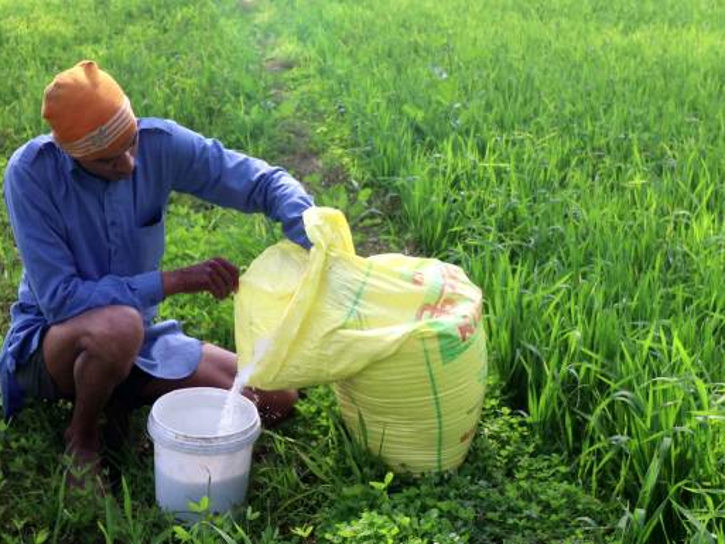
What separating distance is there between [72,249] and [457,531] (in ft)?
3.95

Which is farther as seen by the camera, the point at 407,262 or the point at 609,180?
the point at 609,180

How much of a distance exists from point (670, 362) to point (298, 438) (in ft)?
3.27

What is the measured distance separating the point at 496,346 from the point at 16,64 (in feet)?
14.5

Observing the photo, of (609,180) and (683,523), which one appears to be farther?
(609,180)

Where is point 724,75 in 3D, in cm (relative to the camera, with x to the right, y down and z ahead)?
(214, -116, 594)

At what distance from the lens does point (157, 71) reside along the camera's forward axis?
586cm

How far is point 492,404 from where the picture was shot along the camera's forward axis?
2690mm

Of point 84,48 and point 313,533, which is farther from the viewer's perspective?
point 84,48

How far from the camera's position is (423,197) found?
12.7 ft

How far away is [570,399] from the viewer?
264 cm

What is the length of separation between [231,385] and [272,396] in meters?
0.15

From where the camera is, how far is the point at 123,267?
8.62 feet

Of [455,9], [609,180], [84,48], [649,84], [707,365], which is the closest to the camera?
[707,365]

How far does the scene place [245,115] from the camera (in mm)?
5092

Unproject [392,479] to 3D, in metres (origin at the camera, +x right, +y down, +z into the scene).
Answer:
(0.07, 0.51, 2.43)

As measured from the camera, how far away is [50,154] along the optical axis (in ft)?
8.12

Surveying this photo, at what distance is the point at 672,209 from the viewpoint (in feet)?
12.3

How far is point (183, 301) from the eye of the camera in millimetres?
3328

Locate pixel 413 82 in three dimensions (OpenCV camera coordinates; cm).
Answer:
(27, -102, 531)

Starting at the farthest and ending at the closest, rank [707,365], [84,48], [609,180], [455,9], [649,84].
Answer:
[455,9], [84,48], [649,84], [609,180], [707,365]

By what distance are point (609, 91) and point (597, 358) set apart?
307cm

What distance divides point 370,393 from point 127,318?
62 centimetres
